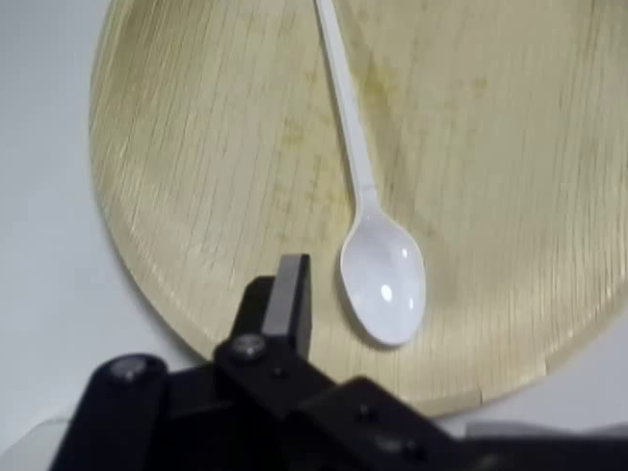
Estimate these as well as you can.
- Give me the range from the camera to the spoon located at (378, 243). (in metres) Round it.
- ~0.29 metres
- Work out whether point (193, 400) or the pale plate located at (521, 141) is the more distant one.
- the pale plate located at (521, 141)
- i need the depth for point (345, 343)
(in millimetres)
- ~294 millimetres
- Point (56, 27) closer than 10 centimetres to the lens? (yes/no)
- no
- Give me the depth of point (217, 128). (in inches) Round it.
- ~11 inches
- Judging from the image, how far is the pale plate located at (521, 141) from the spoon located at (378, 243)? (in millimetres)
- ~79 millimetres
